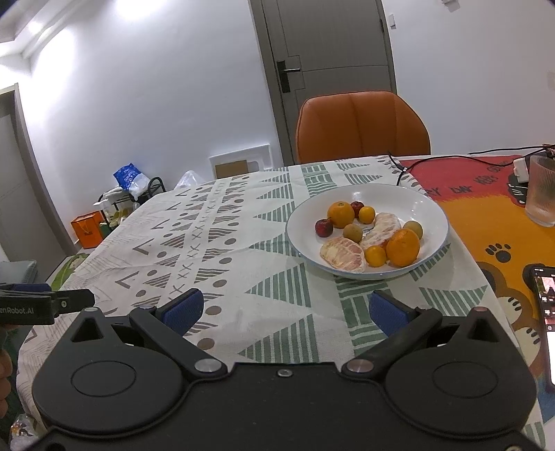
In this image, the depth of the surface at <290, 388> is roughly 50 mm.
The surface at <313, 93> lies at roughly 1574 mm from the camera.
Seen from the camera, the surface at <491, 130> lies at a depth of 693 mm.
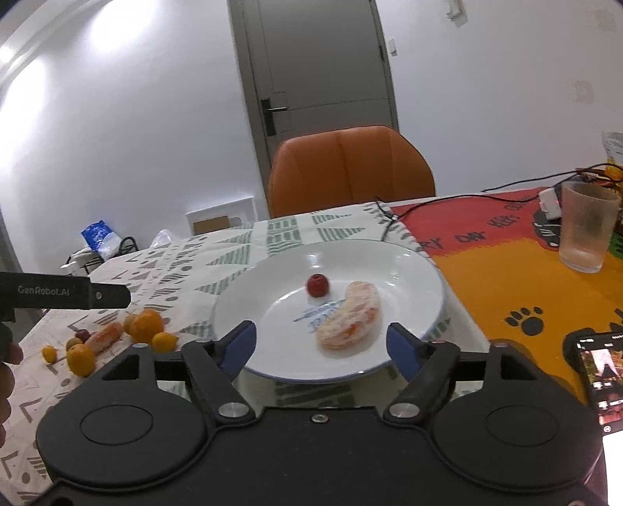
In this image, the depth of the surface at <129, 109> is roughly 1394 mm.
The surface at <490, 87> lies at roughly 717 mm from the camera.
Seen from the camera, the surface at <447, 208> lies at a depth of 509 mm.
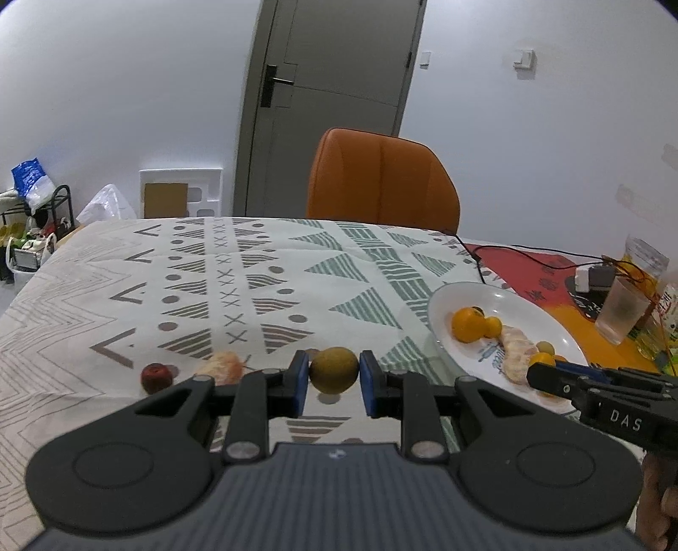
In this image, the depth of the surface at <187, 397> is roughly 84 mm.
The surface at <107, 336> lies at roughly 223 mm from the camera.
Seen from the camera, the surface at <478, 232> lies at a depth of 1174 mm.
